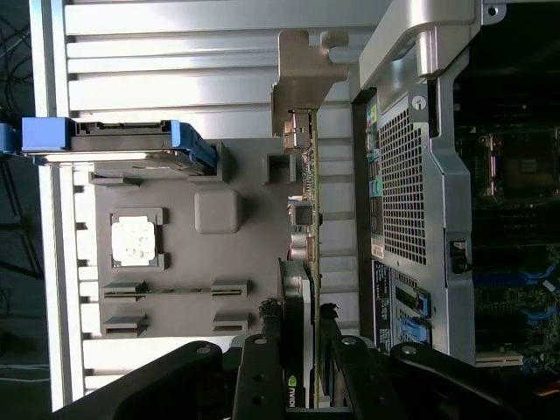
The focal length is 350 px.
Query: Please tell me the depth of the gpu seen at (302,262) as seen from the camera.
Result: 15.4cm
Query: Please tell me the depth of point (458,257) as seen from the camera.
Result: 20.3cm
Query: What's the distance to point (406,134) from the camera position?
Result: 25.1cm
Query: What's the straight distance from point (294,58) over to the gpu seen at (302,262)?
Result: 8.3cm
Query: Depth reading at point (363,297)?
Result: 35.6cm
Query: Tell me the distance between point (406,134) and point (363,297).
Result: 17.8cm
